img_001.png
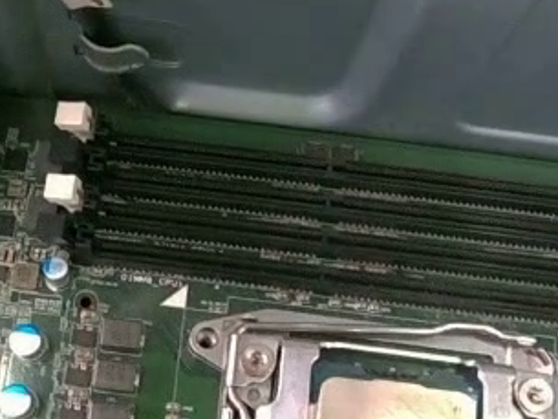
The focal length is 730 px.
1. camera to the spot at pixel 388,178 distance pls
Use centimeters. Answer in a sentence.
It's about 20.6 centimetres away.
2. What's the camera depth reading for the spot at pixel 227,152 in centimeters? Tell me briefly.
20.1 centimetres, roughly.
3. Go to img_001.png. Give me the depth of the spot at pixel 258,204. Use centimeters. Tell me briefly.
19.6 centimetres or so.
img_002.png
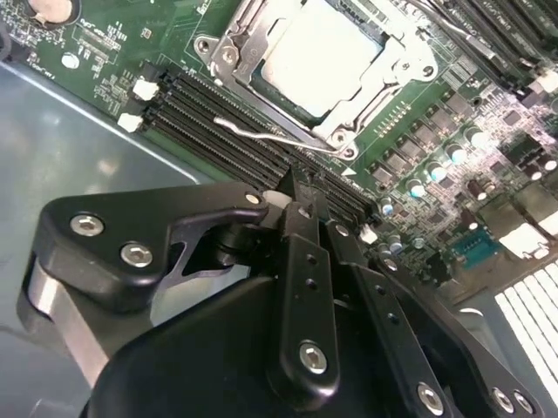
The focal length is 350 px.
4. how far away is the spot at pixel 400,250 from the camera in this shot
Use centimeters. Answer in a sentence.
Its depth is about 23.4 centimetres.
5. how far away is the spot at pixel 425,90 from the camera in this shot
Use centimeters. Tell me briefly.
About 17.2 centimetres from the camera.
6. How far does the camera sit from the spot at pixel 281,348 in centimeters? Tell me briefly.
6.2 centimetres.
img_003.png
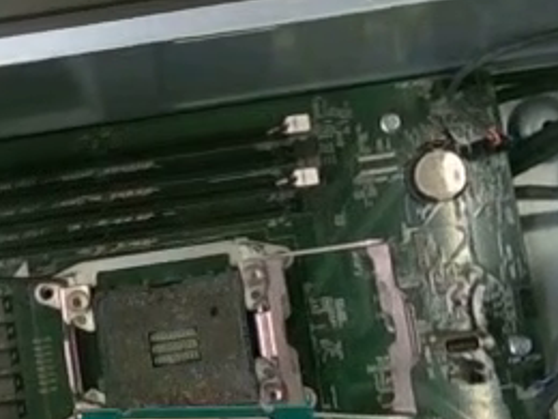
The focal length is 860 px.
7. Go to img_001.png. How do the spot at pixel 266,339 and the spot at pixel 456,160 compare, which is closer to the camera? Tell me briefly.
The spot at pixel 266,339, by the look of it.
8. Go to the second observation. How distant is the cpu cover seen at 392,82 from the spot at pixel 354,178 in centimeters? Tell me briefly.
About 5.8 centimetres, straight-line.
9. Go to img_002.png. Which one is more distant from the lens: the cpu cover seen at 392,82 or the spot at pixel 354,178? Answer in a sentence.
The spot at pixel 354,178 is the farther one.
